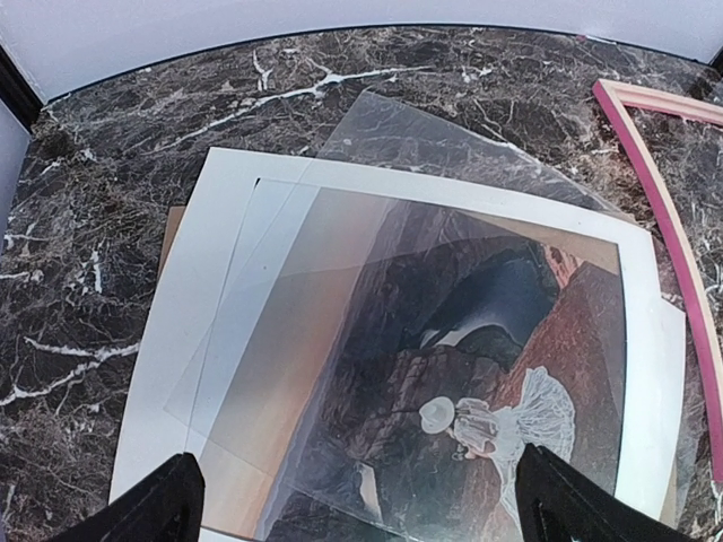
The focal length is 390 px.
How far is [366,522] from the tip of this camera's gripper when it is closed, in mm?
150

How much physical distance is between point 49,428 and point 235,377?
16.7cm

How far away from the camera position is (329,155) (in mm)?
302

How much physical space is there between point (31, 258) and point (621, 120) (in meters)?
0.603

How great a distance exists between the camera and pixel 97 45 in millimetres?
327

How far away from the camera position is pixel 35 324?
247 mm

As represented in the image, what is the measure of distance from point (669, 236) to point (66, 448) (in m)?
0.545

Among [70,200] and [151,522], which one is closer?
[151,522]

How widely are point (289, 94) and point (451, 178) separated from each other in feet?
0.553

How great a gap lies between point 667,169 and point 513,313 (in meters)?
0.286

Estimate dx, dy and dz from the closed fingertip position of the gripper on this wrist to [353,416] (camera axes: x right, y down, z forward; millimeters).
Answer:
(-2, 35, 138)

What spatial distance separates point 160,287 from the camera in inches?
10.08

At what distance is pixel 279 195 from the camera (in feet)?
0.938

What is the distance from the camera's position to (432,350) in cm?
24.6

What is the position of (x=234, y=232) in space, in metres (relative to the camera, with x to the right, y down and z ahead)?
(-0.085, -0.030, 0.274)

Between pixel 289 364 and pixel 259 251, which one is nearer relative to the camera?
pixel 289 364

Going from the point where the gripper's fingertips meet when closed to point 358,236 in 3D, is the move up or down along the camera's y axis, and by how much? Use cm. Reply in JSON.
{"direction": "up", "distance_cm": 8.0}

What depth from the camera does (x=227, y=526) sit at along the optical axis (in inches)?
7.87

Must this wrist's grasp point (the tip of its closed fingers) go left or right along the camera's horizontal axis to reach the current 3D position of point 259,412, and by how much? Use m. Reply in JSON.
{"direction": "left", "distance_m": 0.061}

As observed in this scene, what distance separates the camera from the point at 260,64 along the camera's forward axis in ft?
1.150

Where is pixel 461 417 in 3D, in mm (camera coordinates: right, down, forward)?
(70, 92, 230)

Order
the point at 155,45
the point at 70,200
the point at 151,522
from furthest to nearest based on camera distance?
the point at 155,45 → the point at 70,200 → the point at 151,522

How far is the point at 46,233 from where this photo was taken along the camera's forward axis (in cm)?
27.8

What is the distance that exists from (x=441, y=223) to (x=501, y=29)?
0.309 meters

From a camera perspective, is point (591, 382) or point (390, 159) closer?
point (591, 382)

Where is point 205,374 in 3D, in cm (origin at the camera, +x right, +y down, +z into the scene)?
(-9.6, 6.7, 23.7)

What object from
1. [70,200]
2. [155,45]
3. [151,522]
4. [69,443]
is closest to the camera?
[151,522]
